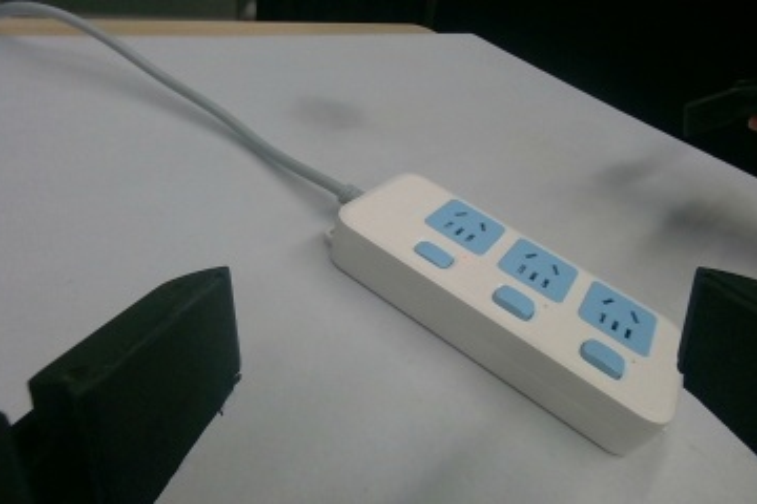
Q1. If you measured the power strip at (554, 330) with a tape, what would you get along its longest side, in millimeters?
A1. About 162 mm.

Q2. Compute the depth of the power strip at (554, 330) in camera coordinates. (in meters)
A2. Depth: 0.188 m.

